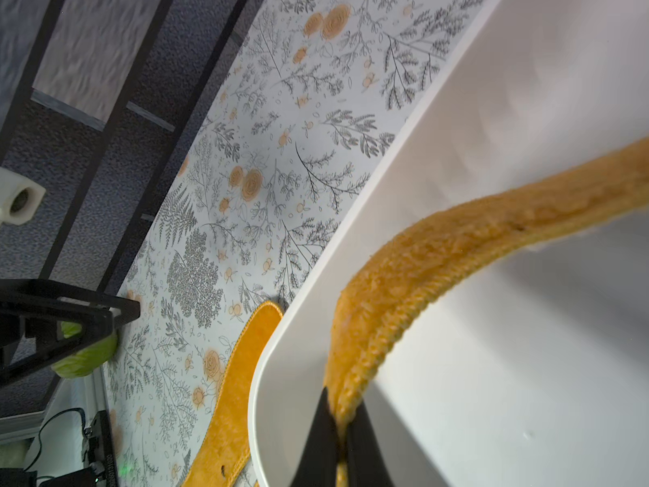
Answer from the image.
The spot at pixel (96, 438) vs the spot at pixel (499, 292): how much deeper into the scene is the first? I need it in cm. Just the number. 27.1
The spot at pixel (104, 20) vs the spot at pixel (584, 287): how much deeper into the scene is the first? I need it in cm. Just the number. 25.1
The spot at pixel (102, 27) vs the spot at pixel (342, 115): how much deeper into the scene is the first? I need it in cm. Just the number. 11.3
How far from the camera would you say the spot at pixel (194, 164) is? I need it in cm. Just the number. 45.2
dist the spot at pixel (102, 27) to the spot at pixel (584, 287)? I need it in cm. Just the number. 58.8
